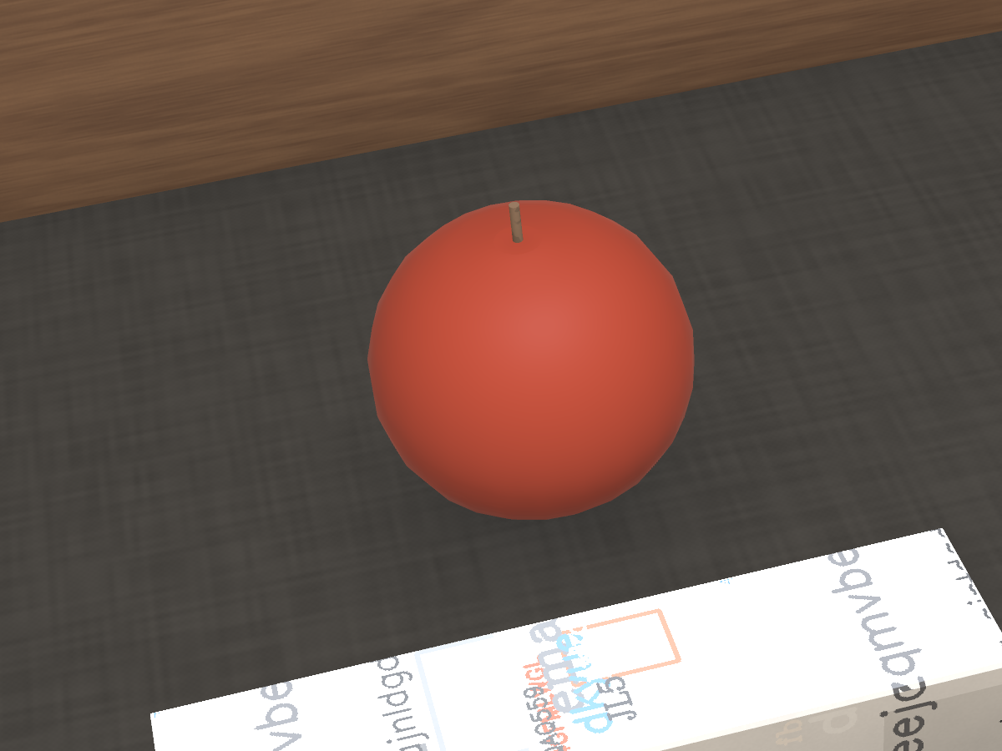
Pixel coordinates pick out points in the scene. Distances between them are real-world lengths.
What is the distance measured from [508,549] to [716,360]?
0.088 m

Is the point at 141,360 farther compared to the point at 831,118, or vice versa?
the point at 831,118

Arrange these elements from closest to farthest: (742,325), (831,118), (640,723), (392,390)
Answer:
(640,723) → (392,390) → (742,325) → (831,118)

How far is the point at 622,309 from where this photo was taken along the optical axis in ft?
1.695

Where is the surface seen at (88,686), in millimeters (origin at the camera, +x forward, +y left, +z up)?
(529, 99, -74)

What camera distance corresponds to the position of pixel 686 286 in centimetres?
62.5

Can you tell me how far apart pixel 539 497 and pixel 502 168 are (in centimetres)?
18.0

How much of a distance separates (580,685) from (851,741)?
0.057m

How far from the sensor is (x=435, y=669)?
0.470 meters

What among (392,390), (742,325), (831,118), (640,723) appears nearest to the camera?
(640,723)

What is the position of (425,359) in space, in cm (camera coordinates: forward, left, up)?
(51.7, 1.8, 0.4)

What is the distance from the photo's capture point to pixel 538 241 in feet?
1.716

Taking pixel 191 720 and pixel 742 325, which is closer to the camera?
pixel 191 720

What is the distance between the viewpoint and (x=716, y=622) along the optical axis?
1.551ft

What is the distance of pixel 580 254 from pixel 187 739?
14.7 centimetres

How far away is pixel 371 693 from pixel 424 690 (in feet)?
0.037

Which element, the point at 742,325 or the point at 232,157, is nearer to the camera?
the point at 742,325

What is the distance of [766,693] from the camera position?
45.6 cm

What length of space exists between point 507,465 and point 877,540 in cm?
9.6

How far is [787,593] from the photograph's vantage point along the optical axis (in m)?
0.477

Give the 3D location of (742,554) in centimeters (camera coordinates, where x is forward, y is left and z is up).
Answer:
(54.2, -5.9, -4.4)

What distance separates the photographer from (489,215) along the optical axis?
53.6 cm

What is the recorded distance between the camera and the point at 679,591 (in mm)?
481
